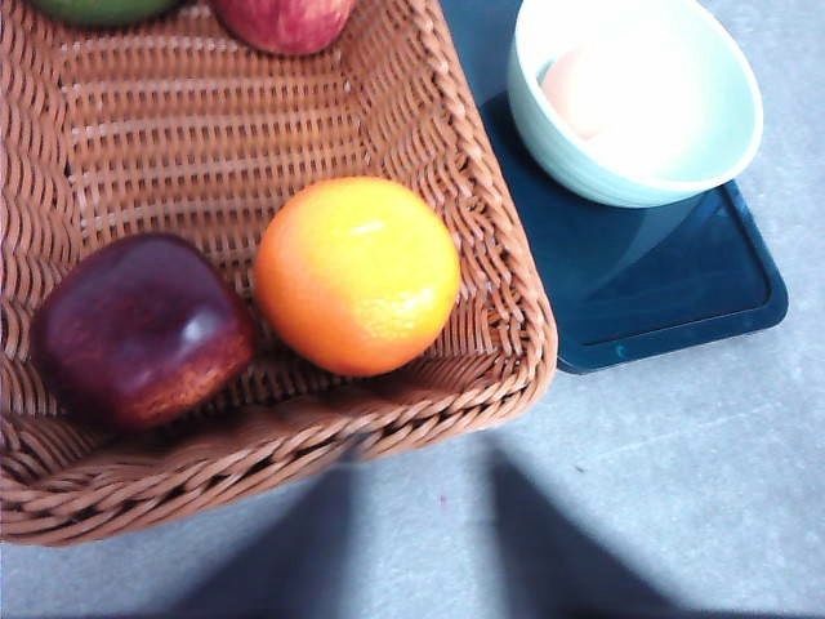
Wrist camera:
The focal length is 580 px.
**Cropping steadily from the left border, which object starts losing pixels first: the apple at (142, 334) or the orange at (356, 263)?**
the apple

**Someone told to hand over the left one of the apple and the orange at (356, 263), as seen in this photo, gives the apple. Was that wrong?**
no

